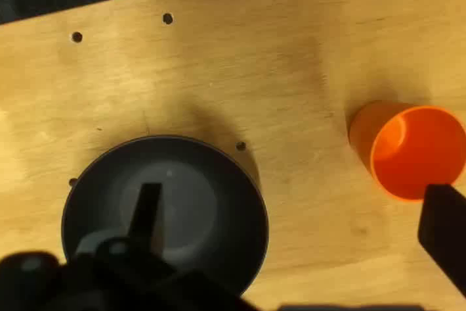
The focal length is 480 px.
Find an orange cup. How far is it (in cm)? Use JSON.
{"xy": [409, 141], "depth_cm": 44.1}
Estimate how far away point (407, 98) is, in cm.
43.9
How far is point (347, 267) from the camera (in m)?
0.481
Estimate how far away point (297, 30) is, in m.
0.421
